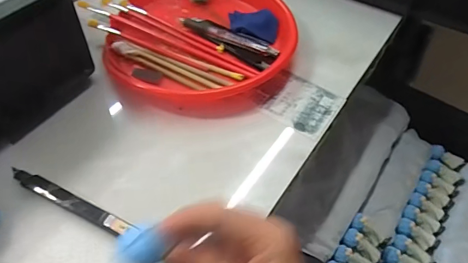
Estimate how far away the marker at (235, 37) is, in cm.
46.2
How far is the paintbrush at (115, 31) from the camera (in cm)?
44.9
